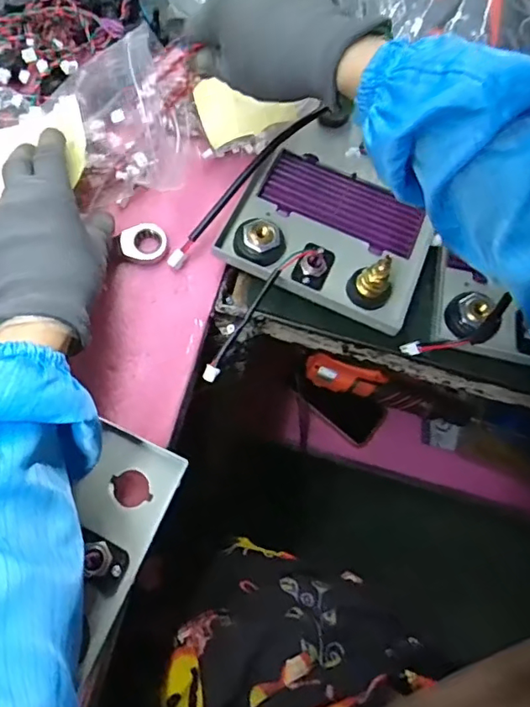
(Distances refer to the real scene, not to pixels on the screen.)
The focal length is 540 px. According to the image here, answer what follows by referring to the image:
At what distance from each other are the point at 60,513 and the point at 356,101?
27.2cm

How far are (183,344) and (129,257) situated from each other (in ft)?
0.269

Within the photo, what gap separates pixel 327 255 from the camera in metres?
0.420

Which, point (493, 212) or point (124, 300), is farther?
point (124, 300)

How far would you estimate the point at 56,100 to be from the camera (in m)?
0.423

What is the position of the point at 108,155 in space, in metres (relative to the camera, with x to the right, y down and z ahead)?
(-0.131, -0.166, 0.428)

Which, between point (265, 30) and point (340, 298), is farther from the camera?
point (340, 298)

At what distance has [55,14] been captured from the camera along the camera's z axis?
43.1 cm

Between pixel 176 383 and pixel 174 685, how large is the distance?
27.8 centimetres

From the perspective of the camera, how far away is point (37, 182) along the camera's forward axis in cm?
33.8

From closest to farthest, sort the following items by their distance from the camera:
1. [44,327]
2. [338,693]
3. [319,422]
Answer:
[44,327], [338,693], [319,422]

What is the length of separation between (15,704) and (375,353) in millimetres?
319

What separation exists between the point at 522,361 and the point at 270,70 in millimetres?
267

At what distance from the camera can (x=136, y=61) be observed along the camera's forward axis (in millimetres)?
406

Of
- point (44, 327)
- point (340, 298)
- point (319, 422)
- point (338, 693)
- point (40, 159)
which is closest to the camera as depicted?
point (44, 327)

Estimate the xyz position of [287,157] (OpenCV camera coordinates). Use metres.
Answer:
(0.020, -0.174, 0.464)

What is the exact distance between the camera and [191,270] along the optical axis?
1.389 feet

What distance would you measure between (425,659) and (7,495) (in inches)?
16.01

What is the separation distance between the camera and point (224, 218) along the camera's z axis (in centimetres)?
42.1

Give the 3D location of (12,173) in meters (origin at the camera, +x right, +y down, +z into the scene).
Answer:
(-0.172, -0.122, 0.343)

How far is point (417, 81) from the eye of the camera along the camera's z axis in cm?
28.0

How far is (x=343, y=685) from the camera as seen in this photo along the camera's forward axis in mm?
464

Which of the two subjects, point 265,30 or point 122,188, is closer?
point 265,30
